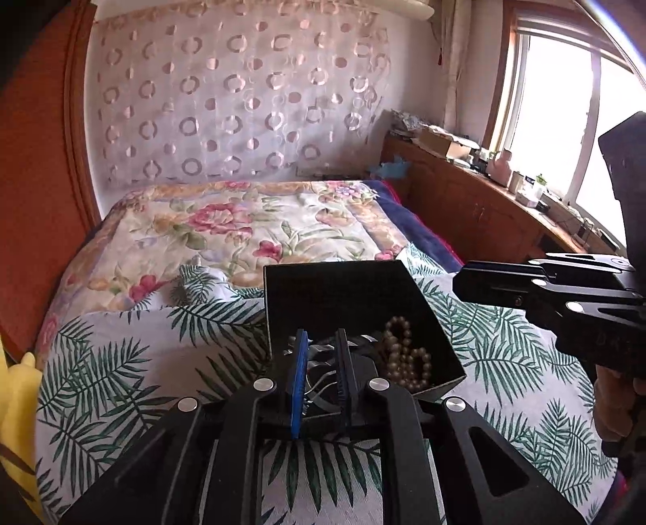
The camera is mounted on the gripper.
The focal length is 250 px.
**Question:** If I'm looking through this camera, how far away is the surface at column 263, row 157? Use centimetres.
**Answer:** Roughly 173.0 centimetres.

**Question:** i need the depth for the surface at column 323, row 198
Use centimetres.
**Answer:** It's 114.3 centimetres away.

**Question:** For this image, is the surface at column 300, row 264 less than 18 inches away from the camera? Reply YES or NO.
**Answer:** YES.

